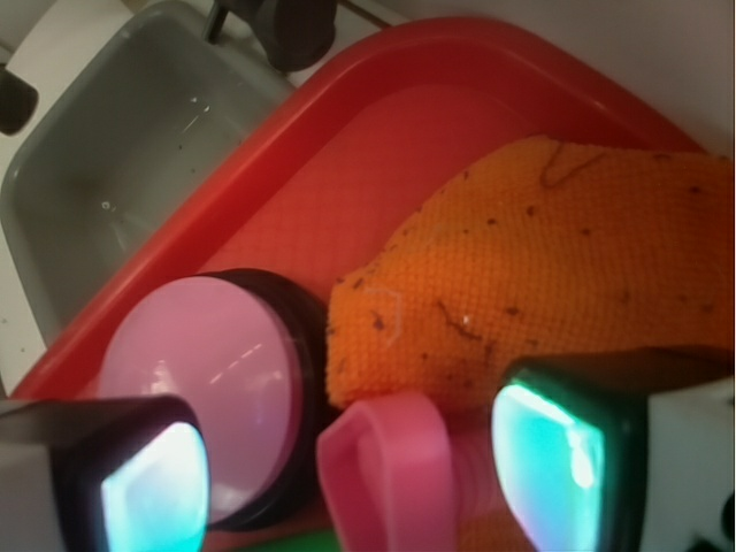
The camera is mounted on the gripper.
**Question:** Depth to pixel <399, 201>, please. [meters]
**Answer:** 0.133 meters.

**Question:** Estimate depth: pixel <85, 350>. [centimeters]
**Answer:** 14.8 centimeters.

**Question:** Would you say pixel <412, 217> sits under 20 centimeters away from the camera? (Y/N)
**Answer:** Y.

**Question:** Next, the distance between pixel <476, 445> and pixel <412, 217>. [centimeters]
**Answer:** 5.8 centimeters.

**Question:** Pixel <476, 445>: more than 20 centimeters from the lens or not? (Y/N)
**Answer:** N.

